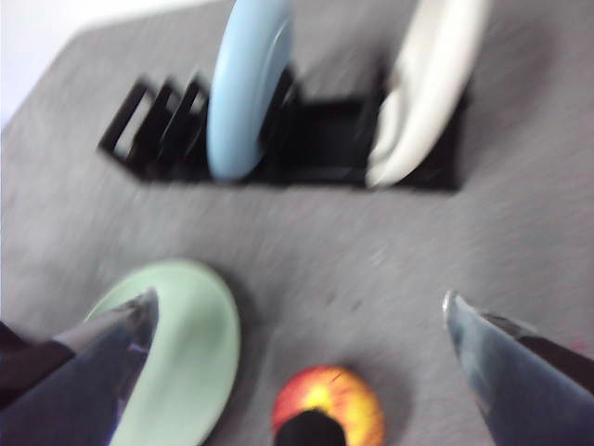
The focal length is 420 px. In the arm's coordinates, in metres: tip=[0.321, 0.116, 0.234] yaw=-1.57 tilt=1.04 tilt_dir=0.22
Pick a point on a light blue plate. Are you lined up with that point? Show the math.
Light blue plate: pixel (254, 53)
Where the gripper would land, going straight down: (404, 430)
Offset right in the picture ≈ -0.059 m
Offset up in the picture ≈ 0.240 m
Picture right, in the arm's axes = (cos(yaw), sin(yaw)) = (cos(-1.57), sin(-1.57)) = (0.001, -1.000)
Picture up, in the arm's axes = (-sin(yaw), cos(yaw)) = (1.000, 0.001)
Move = offset right · picture right + offset up · picture up = -0.059 · (0.001, -1.000) + 0.240 · (1.000, 0.001) = (0.240, 0.059) m
Target = tip + move = (0.321, 0.116) + (0.240, 0.059) = (0.561, 0.175) m
Distance to move = √(0.240² + 0.059²) = 0.247 m
Lined up (within 0.02 m)? 0.247 ≥ 0.02, so no
